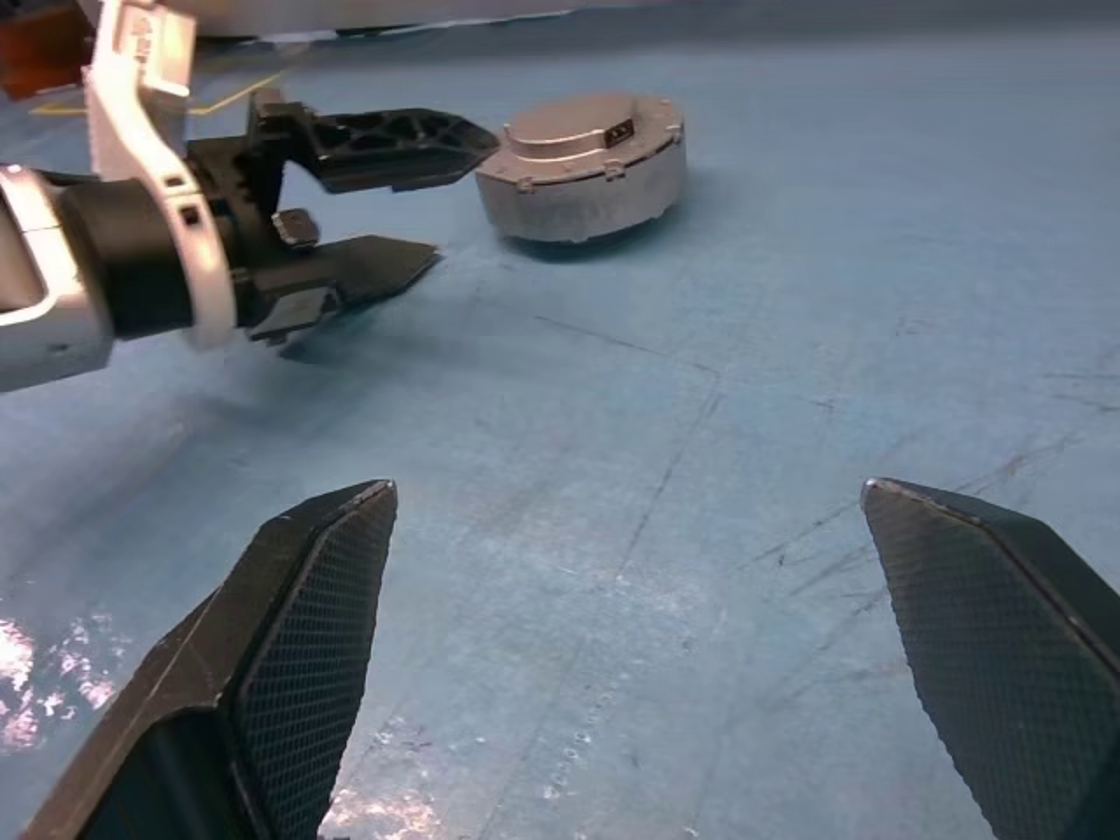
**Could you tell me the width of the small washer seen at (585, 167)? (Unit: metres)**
Maybe 0.092 metres.

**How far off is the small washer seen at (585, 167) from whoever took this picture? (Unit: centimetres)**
Approximately 29.0 centimetres.

